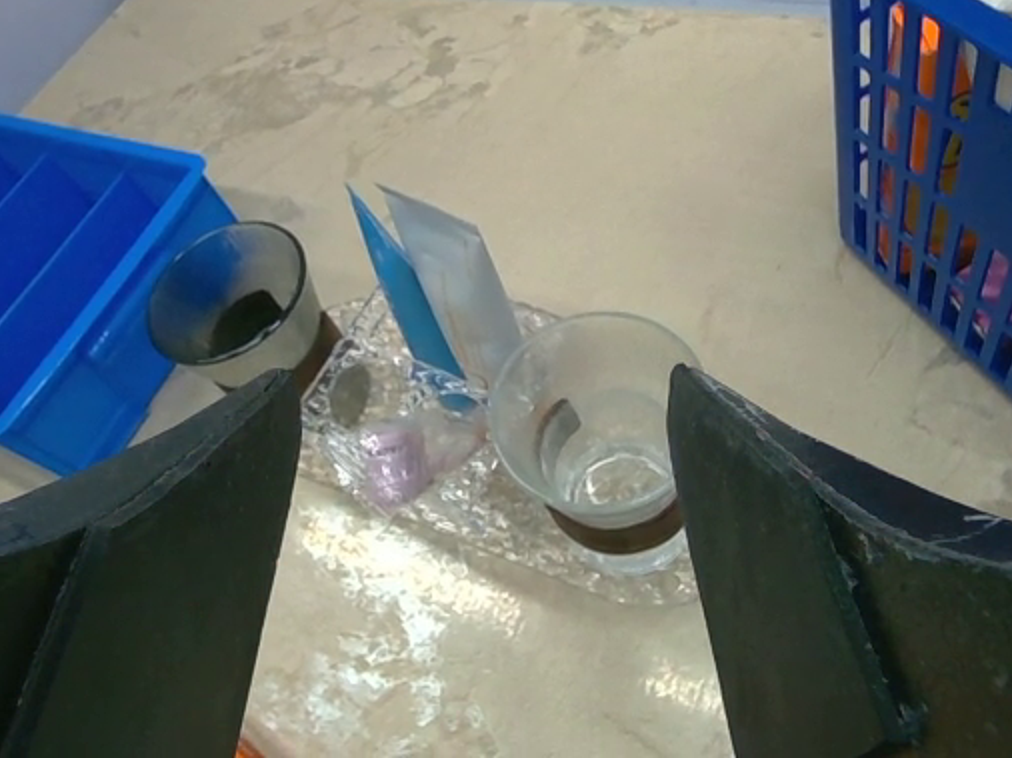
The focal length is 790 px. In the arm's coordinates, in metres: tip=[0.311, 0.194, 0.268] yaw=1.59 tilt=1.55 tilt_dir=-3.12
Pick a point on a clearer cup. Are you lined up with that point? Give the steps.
Clearer cup: pixel (581, 393)
Going straight down, the gripper lands at: (631, 682)
Offset right in the picture: about -0.003 m
Offset up in the picture: about 0.103 m
Picture right, in the arm's axes = (cos(yaw), sin(yaw)) = (cos(1.59), sin(1.59)) = (-0.019, 1.000)
Picture up, in the arm's axes = (-sin(yaw), cos(yaw)) = (-1.000, -0.019)
Move = offset right * picture right + offset up * picture up = -0.003 * (-0.019, 1.000) + 0.103 * (-1.000, -0.019) = (-0.103, -0.005) m
Target = tip + move = (0.311, 0.194) + (-0.103, -0.005) = (0.208, 0.189) m
Distance to move = sqrt((-0.103)^2 + (-0.005)^2) = 0.103 m
Lined up (within 0.02 m)? 0.103 >= 0.02, so no
